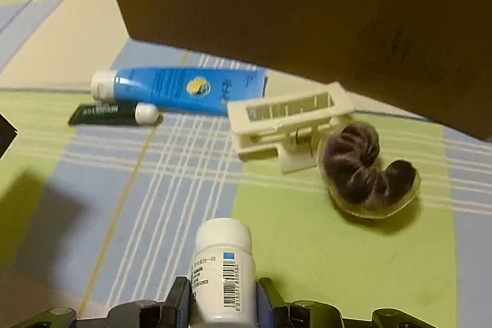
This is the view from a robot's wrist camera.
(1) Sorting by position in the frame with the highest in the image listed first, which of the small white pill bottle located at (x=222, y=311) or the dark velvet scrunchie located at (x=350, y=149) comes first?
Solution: The dark velvet scrunchie.
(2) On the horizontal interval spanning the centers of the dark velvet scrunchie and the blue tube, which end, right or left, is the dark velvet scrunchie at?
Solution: Right.
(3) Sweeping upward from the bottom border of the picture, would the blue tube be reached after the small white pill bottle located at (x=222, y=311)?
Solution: Yes.
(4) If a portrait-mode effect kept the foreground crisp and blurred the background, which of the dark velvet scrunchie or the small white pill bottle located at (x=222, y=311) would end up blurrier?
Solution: The dark velvet scrunchie.
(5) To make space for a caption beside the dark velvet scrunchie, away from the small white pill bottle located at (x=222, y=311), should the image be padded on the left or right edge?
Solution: Right.
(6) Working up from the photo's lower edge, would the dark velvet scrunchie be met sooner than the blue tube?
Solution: Yes.
